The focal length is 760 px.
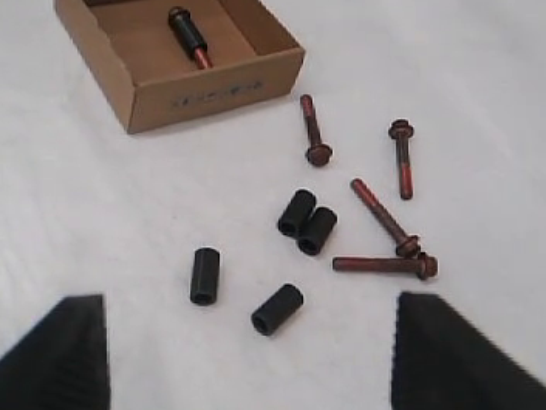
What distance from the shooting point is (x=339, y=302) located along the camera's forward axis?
1.761ft

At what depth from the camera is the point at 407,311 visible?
112 mm

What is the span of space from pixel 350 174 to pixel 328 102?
7.8 cm

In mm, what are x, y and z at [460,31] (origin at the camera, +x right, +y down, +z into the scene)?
(188, -174, 767)

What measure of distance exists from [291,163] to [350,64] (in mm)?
144

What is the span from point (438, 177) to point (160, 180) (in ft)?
0.762

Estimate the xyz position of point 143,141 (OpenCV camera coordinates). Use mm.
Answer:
(-99, -48, 574)

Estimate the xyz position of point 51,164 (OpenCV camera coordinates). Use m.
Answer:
(-0.158, -0.029, 0.540)

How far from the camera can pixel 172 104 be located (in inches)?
22.50

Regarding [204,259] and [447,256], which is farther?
[447,256]

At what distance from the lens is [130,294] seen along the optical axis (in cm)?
49.6

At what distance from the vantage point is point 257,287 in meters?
0.526

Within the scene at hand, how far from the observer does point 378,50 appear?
0.716m

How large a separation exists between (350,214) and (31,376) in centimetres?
50.4

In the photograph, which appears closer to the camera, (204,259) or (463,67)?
(204,259)

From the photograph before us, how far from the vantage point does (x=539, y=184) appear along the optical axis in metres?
0.661

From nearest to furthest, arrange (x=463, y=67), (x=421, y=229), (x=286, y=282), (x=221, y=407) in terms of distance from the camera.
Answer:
(x=221, y=407) → (x=286, y=282) → (x=421, y=229) → (x=463, y=67)

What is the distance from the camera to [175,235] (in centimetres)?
53.2

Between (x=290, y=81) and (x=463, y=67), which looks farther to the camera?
(x=463, y=67)

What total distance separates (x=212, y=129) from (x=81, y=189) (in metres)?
0.121

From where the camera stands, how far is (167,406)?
46.0 cm

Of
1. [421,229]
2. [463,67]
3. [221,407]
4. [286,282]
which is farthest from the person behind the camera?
[463,67]

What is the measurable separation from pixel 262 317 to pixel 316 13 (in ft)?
1.145
